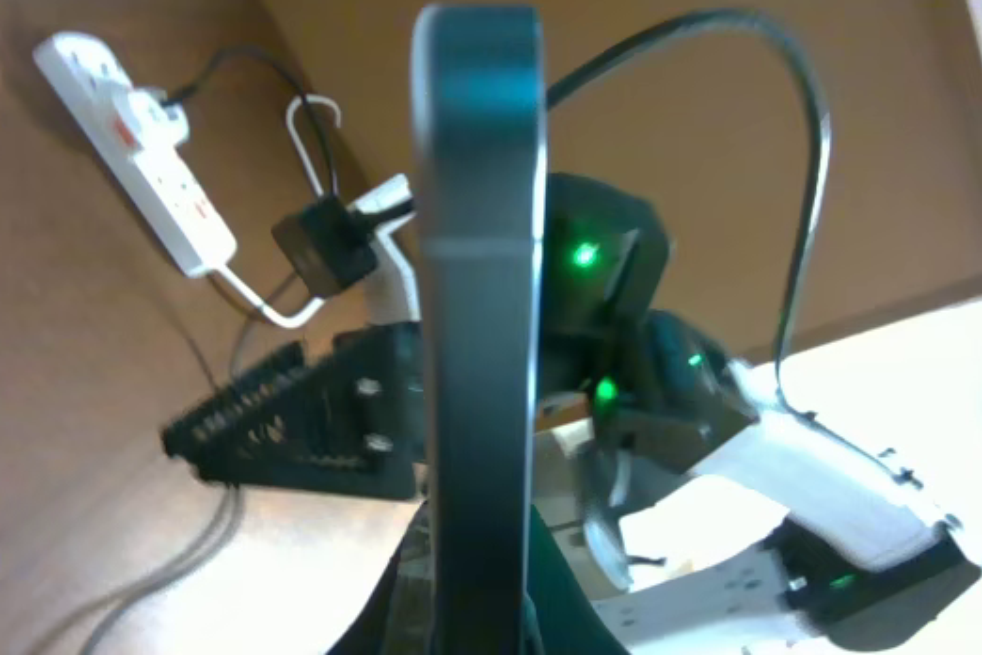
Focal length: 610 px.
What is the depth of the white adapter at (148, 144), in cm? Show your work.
Real size ≈ 7.0 cm
Endpoints: (113, 170), (185, 119)
Apparent size = √((185 − 113)² + (170 − 119)²) = 88 px
Depth = focal length × real size / apparent size = 610 × 7.0 / 88 = 48.5 cm
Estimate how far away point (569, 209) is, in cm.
27.1
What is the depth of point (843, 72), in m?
0.755
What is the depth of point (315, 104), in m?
0.879
